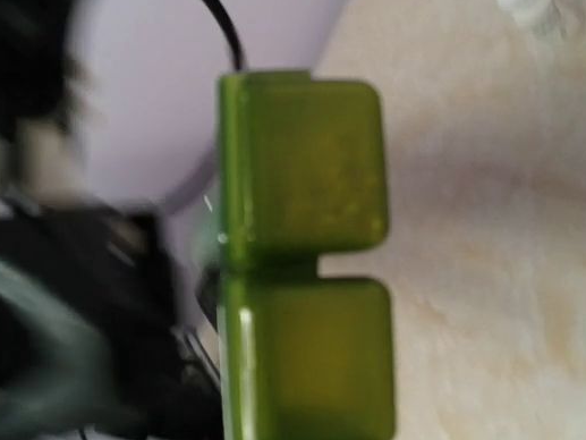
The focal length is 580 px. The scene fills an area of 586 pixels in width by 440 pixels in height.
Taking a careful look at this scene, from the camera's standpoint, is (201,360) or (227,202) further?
(201,360)

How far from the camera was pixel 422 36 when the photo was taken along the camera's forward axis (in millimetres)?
566

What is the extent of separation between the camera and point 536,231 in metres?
0.338

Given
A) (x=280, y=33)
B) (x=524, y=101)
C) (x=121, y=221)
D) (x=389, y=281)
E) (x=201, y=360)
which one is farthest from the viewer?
(x=280, y=33)

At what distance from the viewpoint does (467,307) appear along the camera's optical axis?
14.46 inches

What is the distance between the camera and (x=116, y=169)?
2.525ft

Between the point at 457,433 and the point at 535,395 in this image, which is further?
the point at 457,433

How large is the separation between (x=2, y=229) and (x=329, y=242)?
0.319ft

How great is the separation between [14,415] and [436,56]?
0.489 metres

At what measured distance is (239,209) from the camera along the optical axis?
77mm

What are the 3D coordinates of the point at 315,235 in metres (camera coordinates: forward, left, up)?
(0.078, -0.003, -0.002)

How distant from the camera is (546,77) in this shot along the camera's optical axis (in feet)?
1.242

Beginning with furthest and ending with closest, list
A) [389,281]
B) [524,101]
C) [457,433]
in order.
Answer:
1. [389,281]
2. [524,101]
3. [457,433]

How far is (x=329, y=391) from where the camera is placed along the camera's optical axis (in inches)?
2.96

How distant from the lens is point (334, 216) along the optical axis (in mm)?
79

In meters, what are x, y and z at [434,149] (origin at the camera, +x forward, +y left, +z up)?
(0.472, -0.118, 0.059)

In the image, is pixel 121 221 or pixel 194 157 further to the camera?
pixel 194 157

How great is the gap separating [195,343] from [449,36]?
1.738 ft

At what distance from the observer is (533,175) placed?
359 mm

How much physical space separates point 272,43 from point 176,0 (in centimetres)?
15.2

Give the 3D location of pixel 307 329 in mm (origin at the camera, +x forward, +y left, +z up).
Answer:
(76, -2, -15)

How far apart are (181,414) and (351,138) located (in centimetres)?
57.9

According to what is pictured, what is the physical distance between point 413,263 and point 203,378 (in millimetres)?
371
